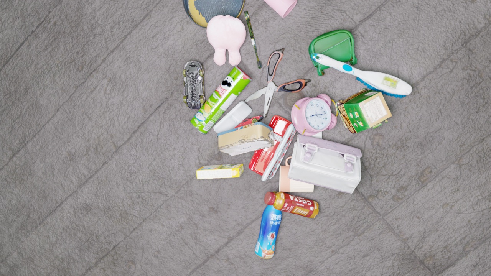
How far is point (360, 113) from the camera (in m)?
0.979
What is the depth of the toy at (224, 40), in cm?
109.6
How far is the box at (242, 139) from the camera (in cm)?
109.4
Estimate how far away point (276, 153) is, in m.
1.057
